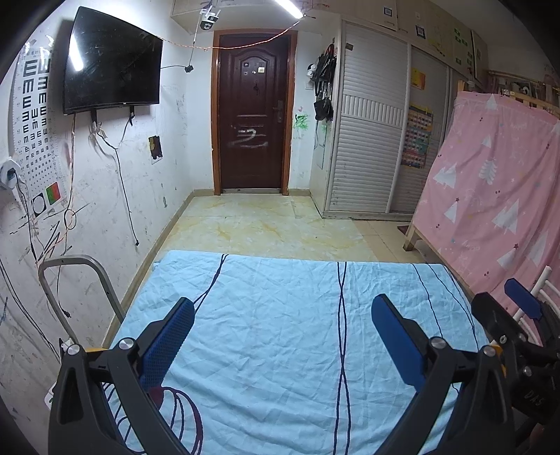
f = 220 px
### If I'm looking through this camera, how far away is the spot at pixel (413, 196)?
Approximately 212.8 cm.

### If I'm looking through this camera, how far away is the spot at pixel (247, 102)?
Approximately 205.4 cm.

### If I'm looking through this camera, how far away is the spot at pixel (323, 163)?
Approximately 201.1 cm.

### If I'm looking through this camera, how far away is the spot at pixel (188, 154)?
Approximately 223.1 cm.

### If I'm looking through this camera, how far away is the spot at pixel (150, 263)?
Approximately 141.3 cm.

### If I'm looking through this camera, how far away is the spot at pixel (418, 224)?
Approximately 154.1 cm.

